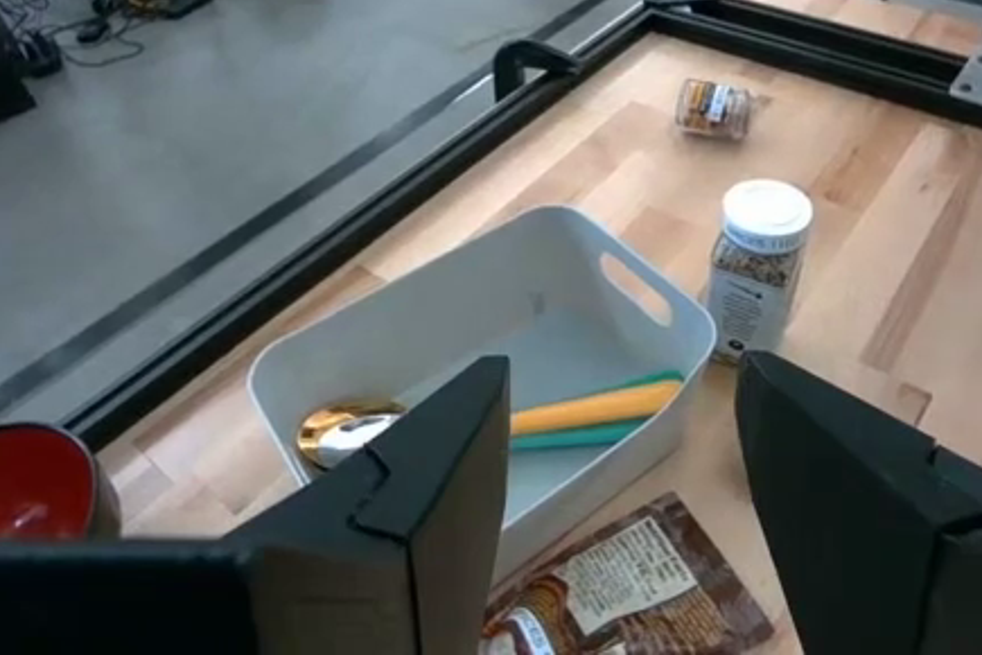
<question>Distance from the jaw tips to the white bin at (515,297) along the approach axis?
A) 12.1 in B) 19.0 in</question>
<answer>A</answer>
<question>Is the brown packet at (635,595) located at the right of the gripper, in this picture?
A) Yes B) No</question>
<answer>A</answer>
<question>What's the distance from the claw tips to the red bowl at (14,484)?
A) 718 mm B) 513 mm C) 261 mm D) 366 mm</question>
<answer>D</answer>
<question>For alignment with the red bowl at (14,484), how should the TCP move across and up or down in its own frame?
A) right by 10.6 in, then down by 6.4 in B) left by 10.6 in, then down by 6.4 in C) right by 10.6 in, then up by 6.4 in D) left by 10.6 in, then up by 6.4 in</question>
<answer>B</answer>
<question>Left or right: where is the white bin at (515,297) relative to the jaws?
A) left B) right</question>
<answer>A</answer>
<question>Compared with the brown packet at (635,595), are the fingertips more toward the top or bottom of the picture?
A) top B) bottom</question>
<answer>A</answer>
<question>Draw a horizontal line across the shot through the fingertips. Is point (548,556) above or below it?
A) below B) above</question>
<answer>A</answer>
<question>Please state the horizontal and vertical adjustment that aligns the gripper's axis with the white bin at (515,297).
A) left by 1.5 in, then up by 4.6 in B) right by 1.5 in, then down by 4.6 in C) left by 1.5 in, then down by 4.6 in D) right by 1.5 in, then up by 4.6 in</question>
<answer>C</answer>
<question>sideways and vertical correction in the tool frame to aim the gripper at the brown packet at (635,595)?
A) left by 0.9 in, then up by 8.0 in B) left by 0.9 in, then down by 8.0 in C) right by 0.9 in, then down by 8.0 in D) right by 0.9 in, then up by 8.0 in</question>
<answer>C</answer>
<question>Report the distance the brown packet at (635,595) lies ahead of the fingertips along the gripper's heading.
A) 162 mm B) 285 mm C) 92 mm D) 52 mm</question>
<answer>A</answer>
